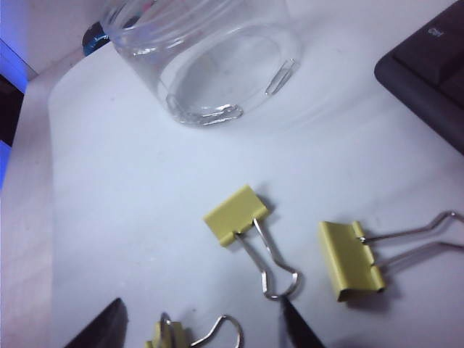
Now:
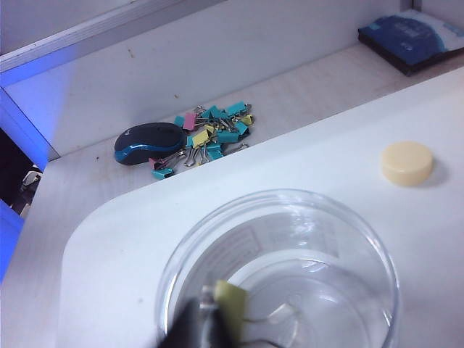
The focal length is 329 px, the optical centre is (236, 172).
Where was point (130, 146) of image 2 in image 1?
[95, 39]
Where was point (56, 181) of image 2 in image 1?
[38, 92]
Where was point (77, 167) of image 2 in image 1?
[55, 77]
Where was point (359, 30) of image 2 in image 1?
out of view
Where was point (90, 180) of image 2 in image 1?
hidden
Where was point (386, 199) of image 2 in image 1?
out of view
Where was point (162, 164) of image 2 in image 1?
hidden
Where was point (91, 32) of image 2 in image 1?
out of view
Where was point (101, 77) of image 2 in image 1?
out of view
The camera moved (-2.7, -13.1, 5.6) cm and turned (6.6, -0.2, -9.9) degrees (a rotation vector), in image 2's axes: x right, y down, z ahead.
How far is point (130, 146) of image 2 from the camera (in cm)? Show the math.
Same point in image 1: (95, 39)
Lens distortion: small
Corrected for the turn = (95, 39) rotated by (-6.6, 0.2, 9.9) degrees = (123, 60)
Shift in y = 60 - 146 = -86 px
Pixels from centre = 60 - 172 = -112 px
Depth = (focal length * move down - pixels from centre * move ahead) / shift = (329 * (-13.1) - (-112) * 5.6) / (-86) = (-4309.9 - (-627.2)) / (-86) = -3682.7 / (-86) = 42.8 cm
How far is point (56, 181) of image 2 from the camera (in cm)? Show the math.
Same point in image 1: (38, 92)
Lens distortion: small
Corrected for the turn = (38, 92) rotated by (-6.6, 0.2, 9.9) degrees = (58, 100)
Shift in y = 100 - 181 = -81 px
Pixels from centre = 100 - 172 = -72 px
Depth = (focal length * move down - pixels from centre * move ahead) / shift = (329 * (-13.1) - (-72) * 5.6) / (-81) = (-4309.9 - (-403.2)) / (-81) = -3906.7 / (-81) = 48.2 cm
